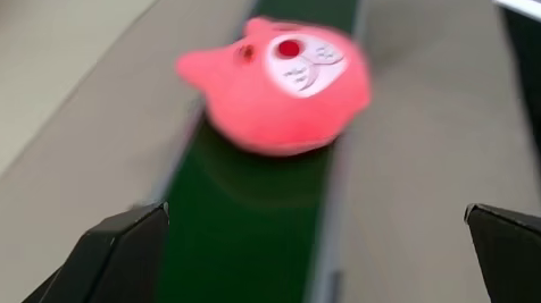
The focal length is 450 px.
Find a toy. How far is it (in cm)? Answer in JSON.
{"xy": [284, 87], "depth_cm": 20.8}
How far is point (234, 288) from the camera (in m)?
0.179
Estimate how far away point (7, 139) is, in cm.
28.7
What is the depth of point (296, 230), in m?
0.199
